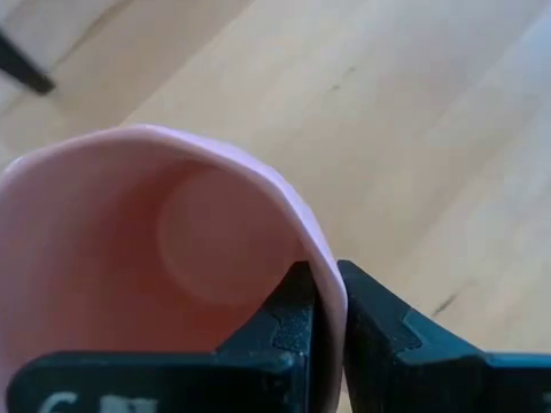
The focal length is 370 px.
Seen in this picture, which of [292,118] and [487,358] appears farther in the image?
[292,118]

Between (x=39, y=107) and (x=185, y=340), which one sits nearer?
(x=185, y=340)

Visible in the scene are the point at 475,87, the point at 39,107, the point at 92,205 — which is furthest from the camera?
the point at 475,87

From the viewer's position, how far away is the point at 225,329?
0.145 meters

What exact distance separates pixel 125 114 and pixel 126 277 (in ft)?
0.413

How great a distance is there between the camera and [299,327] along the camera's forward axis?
0.216 feet

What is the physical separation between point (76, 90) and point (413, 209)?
226mm

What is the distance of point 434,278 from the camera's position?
10.21 inches

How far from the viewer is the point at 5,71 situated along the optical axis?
181 mm

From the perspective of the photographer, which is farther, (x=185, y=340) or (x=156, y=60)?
(x=156, y=60)

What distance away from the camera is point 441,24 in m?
0.254

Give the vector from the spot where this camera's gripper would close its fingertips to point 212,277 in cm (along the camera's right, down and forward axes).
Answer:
(-3.9, 0.9, 4.5)

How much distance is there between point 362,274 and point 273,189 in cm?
3.6

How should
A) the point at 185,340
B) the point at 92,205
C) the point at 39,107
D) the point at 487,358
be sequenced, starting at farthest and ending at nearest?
the point at 39,107 → the point at 185,340 → the point at 92,205 → the point at 487,358

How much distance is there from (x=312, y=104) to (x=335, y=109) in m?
0.016

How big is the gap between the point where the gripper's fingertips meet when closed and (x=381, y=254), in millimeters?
156

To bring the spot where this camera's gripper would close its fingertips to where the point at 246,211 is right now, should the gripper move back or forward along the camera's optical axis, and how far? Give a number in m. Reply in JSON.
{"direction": "forward", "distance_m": 0.038}

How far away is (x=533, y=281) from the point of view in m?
0.272

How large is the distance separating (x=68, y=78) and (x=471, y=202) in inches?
10.78

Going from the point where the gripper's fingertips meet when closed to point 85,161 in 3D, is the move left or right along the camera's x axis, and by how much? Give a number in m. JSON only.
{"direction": "left", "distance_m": 0.058}

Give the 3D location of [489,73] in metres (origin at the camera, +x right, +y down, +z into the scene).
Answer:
(0.154, -0.095, 0.261)

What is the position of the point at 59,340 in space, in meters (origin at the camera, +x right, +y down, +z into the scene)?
(-0.061, 0.038, 0.105)

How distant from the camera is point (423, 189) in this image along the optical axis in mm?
256

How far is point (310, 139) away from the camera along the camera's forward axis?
0.794 ft

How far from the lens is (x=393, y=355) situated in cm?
5.8

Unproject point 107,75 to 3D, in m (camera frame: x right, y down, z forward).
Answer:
(-0.099, -0.077, 0.221)

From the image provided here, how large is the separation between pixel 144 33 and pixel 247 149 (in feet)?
0.300
